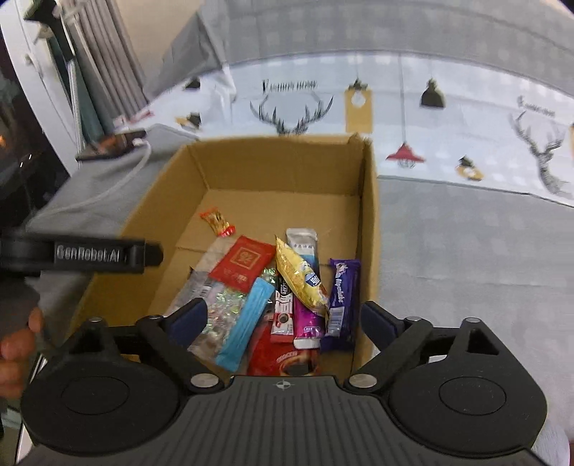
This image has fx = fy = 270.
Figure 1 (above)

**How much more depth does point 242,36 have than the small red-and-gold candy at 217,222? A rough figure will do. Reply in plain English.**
Looks like 10 cm.

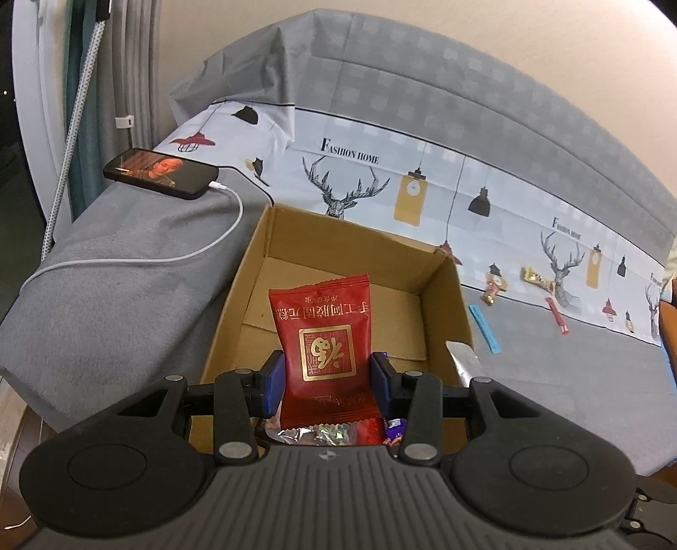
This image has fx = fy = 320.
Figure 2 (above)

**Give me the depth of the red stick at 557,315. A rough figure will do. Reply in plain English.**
About 61 cm from the camera.

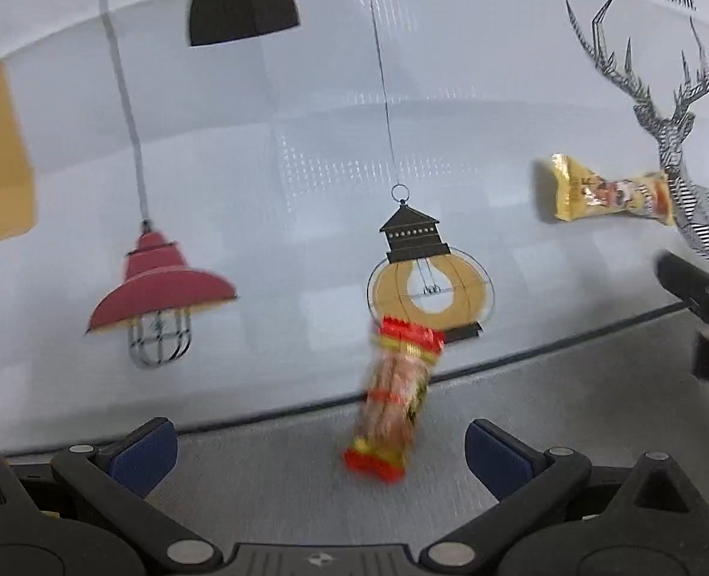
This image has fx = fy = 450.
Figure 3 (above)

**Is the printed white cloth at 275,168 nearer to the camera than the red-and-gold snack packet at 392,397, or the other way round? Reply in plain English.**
It looks like the red-and-gold snack packet is nearer.

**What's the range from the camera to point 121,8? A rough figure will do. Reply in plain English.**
17 cm.

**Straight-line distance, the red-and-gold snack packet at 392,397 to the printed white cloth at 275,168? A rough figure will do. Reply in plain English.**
Looks like 13 cm.

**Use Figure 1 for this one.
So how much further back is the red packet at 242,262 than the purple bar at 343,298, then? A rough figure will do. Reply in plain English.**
5 cm farther.

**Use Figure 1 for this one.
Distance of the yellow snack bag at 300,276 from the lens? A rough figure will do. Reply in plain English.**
I'd say 28 cm.

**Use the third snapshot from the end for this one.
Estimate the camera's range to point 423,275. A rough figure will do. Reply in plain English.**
32 cm, roughly.

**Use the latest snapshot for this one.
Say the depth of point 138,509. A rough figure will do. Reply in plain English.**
Looks like 6 cm.

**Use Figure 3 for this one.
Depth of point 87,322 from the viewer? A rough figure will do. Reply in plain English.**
20 cm from the camera.

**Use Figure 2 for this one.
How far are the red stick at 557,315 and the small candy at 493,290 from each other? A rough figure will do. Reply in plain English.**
Roughly 20 cm in a straight line.

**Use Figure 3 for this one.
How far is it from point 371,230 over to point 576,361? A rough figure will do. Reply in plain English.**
It comes to 13 cm.

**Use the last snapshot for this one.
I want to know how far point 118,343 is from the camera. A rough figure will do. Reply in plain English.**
The depth is 19 cm.

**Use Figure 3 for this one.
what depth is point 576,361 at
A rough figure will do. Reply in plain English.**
That's 21 cm.

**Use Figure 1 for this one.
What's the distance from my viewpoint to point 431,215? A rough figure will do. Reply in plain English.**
Roughly 38 cm.

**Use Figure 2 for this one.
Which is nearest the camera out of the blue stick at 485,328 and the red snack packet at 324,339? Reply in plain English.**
The red snack packet is nearer the lens.

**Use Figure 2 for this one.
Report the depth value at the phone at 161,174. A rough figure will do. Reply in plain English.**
Around 34 cm.

